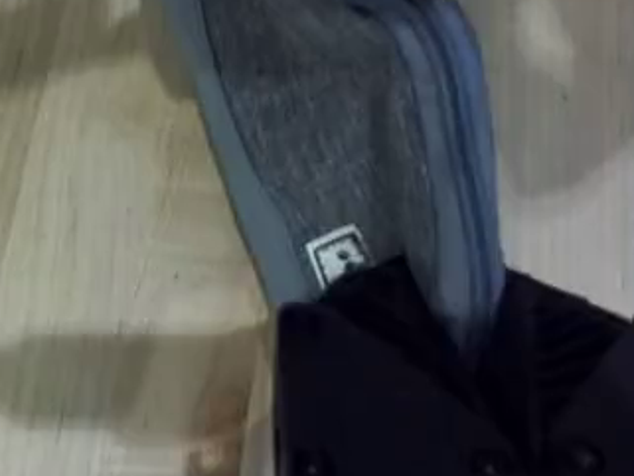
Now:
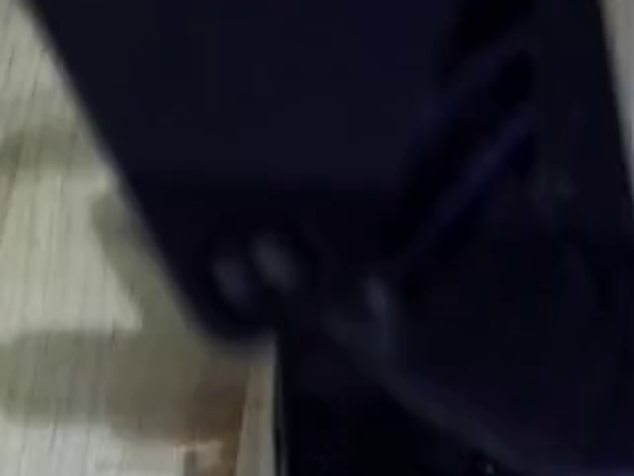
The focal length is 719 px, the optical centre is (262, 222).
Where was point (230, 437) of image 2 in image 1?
[234, 436]
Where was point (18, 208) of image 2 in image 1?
[25, 205]
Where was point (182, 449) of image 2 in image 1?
[186, 448]
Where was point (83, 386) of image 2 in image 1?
[89, 382]
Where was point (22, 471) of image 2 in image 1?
[28, 465]
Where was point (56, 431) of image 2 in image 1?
[61, 426]
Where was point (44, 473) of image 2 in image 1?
[49, 467]
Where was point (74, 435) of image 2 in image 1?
[79, 430]
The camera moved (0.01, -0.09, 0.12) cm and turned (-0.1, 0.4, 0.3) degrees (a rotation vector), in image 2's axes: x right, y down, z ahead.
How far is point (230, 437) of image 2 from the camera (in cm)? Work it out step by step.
In image 1: (234, 436)
Lens distortion: small
Corrected for the turn = (234, 436) rotated by (0.1, -0.4, -0.3) degrees = (230, 435)
Parallax in y = 435 − 437 = -2 px, too small to triangulate
Estimated depth ≈ 24.0 cm
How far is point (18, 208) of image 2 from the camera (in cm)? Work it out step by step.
In image 1: (25, 205)
Lens distortion: small
Corrected for the turn = (25, 205) rotated by (0.1, -0.4, -0.3) degrees = (19, 205)
Parallax in y = 205 − 208 = -3 px, too small to triangulate
Estimated depth ≈ 25.3 cm
